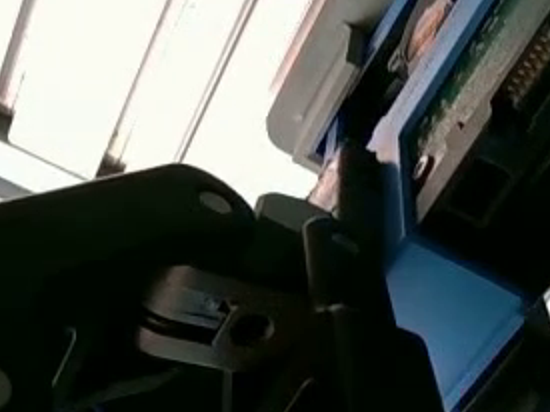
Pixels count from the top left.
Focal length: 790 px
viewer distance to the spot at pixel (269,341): 0.109 meters
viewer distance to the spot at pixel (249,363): 0.109 meters
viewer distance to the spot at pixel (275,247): 0.114 meters
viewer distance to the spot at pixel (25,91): 0.276 meters
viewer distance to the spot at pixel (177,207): 0.106 meters
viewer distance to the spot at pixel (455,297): 0.116 meters
